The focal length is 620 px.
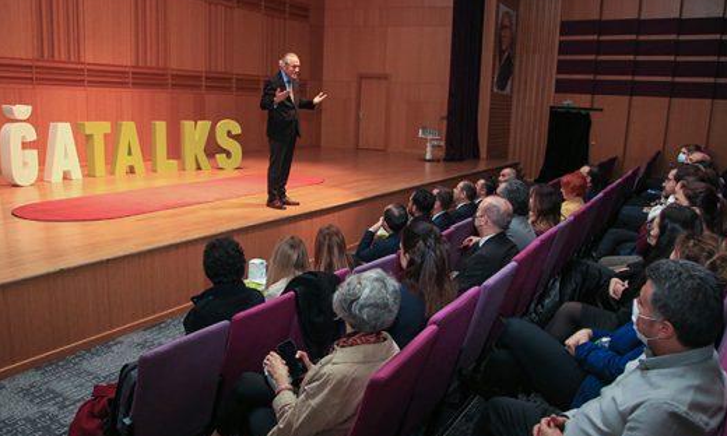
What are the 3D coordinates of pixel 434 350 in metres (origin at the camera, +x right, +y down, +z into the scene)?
(0.24, 0.45, 2.13)

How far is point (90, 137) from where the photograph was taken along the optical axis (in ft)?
25.4

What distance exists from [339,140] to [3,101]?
6.86m

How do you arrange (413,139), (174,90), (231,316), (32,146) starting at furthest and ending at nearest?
(413,139) → (174,90) → (32,146) → (231,316)

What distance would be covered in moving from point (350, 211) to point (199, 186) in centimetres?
192

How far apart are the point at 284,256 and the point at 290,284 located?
0.43m

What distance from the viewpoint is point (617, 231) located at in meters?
5.22

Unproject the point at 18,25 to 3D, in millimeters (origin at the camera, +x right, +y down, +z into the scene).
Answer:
(-4248, -2370, 7520)

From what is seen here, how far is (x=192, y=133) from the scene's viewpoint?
28.4ft

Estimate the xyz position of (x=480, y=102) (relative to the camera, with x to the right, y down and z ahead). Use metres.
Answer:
(2.15, -2.12, 11.51)

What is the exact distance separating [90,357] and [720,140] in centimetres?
1049

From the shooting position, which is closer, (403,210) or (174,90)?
(403,210)

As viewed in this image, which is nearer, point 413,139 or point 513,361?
point 513,361

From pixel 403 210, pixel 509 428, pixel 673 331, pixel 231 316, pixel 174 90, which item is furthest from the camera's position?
pixel 174 90

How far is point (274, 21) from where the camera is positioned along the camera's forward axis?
452 inches

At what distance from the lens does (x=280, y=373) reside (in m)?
2.05

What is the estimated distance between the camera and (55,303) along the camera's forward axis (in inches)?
141

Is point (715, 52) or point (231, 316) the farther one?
point (715, 52)

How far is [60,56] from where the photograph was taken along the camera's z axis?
8.04 metres

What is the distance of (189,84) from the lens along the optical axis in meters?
9.98

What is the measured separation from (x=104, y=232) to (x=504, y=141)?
9196 mm

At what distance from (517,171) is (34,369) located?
5.61 metres

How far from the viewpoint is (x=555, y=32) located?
37.8ft
